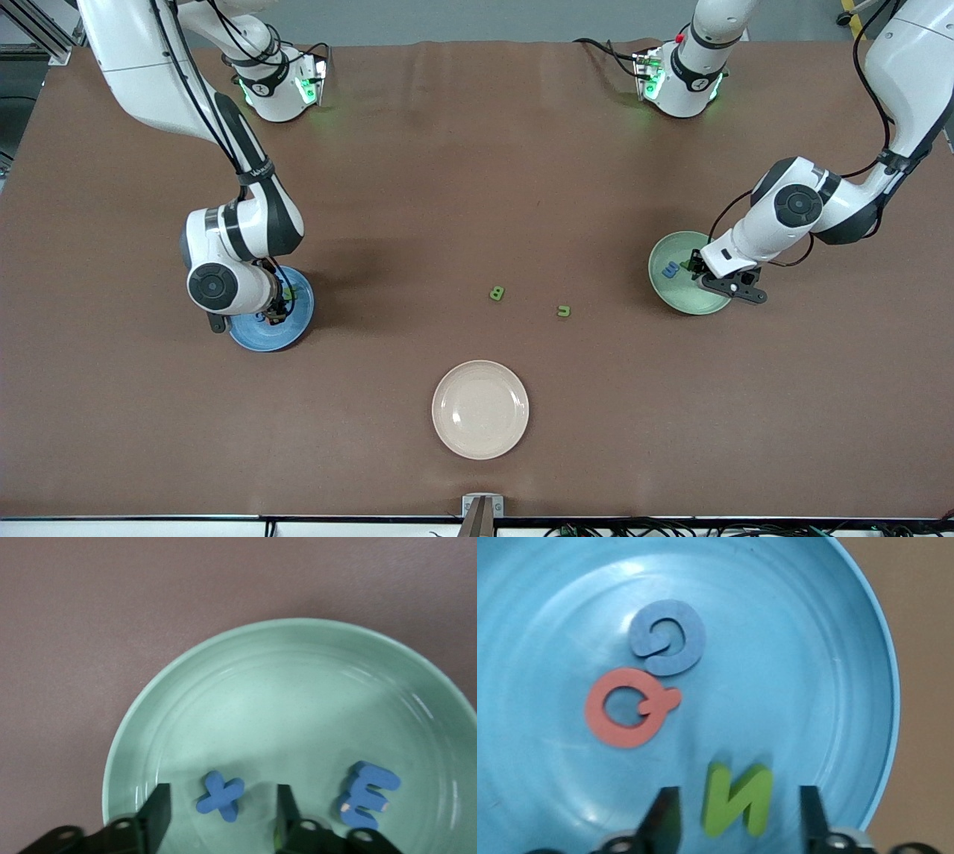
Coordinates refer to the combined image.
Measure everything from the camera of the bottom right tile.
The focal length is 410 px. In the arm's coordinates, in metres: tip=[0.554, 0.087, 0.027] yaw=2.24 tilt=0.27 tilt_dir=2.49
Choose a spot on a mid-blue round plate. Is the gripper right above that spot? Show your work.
Mid-blue round plate: at (519, 581)
Spot straight below the gripper: (728, 787)
Error right in the image ≈ -0.080 m
Error up in the image ≈ 0.090 m
Image right, in the arm's axes = (cos(yaw), sin(yaw)) = (cos(2.24), sin(2.24)) = (-0.620, 0.784)
Image up, in the arm's axes = (-sin(yaw), cos(yaw)) = (-0.784, -0.620)
Move = error right · image right + error up · image up = -0.080 · (-0.620, 0.784) + 0.090 · (-0.784, -0.620) = (-0.021, -0.119) m
New position = tip + move = (0.554, 0.087) + (-0.021, -0.119) = (0.533, -0.032) m
Length of the move = √((-0.021)² + (-0.119)²) = 0.121 m
Lined up (within 0.02 m)? 0.121 ≥ 0.02, so no
